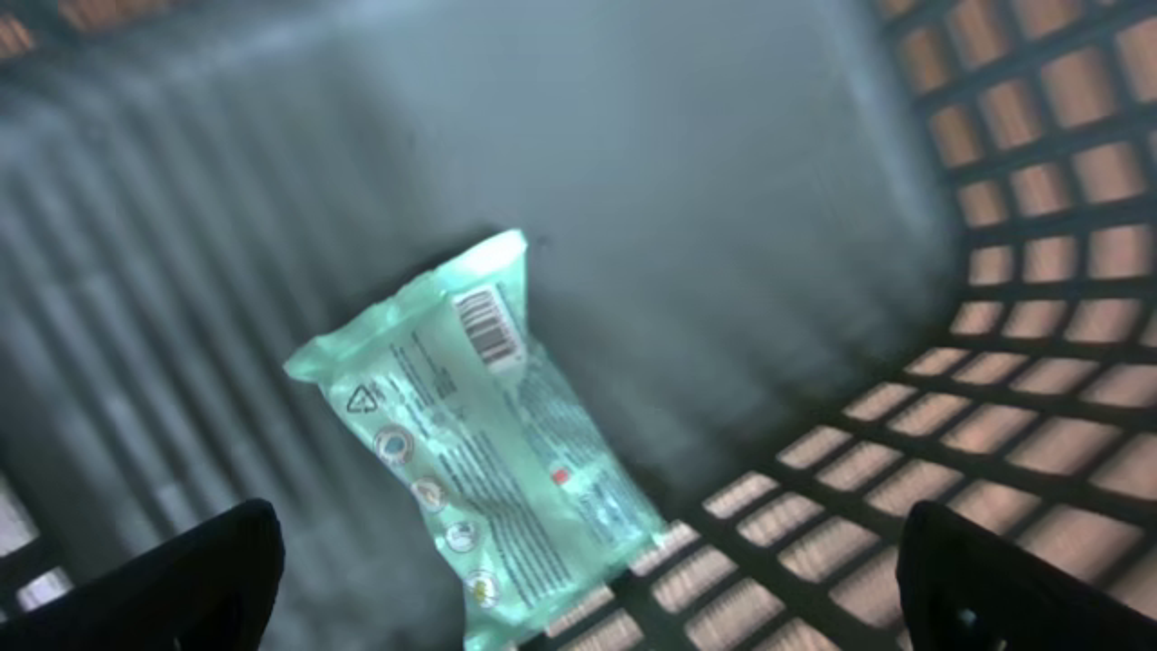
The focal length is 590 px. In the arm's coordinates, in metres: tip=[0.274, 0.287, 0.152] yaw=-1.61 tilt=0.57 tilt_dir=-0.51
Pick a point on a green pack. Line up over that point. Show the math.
Green pack: pixel (443, 386)
Where the gripper would land: (490, 442)
Error right in the picture ≈ -0.016 m
Error up in the picture ≈ 0.018 m
Picture right, in the arm's axes = (cos(yaw), sin(yaw)) = (cos(-1.61), sin(-1.61)) = (-0.039, -0.999)
Picture up, in the arm's axes = (-sin(yaw), cos(yaw)) = (0.999, -0.039)
Move = error right × picture right + error up × picture up = -0.016 × (-0.039, -0.999) + 0.018 × (0.999, -0.039) = (0.019, 0.015) m
Target = tip + move = (0.274, 0.287) + (0.019, 0.015) = (0.293, 0.302) m
Length of the move = √(0.019² + 0.015²) = 0.024 m
Lined up before moving (within 0.02 m)? 0.024 ≥ 0.02, so no
